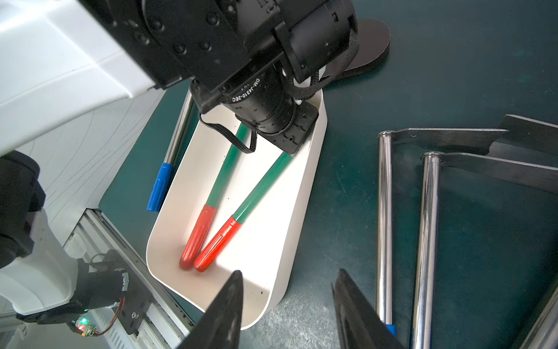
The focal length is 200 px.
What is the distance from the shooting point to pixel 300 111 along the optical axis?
244 mm

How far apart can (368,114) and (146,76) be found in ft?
1.099

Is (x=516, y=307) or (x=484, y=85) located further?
(x=484, y=85)

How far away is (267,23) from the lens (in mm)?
127

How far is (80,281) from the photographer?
336 millimetres

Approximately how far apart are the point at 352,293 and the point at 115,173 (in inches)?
29.80

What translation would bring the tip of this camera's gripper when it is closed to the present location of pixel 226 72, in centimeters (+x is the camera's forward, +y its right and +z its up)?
(3.8, -4.0, 11.3)

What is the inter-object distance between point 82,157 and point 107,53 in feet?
2.021

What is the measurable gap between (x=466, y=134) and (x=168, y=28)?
350 mm

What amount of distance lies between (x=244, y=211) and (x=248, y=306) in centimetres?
13.8

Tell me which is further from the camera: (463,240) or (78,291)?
(78,291)

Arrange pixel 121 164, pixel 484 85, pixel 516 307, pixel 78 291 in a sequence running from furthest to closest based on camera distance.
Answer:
pixel 121 164
pixel 78 291
pixel 484 85
pixel 516 307

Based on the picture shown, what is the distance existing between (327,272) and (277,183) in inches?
6.39

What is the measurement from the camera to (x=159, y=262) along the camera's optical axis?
0.338 m

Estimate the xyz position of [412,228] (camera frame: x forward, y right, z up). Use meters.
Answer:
(0.274, 0.179, -0.076)

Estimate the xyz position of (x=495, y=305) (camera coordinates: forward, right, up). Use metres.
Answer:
(0.219, 0.237, -0.142)

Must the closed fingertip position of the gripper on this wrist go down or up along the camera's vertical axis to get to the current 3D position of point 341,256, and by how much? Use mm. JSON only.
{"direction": "down", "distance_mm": 69}

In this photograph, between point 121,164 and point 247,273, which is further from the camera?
point 121,164

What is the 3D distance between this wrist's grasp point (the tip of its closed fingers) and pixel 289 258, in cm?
20.7

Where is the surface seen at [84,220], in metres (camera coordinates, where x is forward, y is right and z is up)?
(0.570, -0.583, -0.136)

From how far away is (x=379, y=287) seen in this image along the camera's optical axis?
0.251 metres

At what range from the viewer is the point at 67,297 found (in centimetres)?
30.8

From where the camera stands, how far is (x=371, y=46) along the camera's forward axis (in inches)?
14.98

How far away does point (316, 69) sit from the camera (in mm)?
168

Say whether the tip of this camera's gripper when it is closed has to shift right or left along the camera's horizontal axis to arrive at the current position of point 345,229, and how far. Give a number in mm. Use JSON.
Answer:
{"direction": "right", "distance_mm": 95}

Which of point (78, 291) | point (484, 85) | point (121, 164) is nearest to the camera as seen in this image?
point (484, 85)

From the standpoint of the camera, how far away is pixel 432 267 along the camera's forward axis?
0.237m
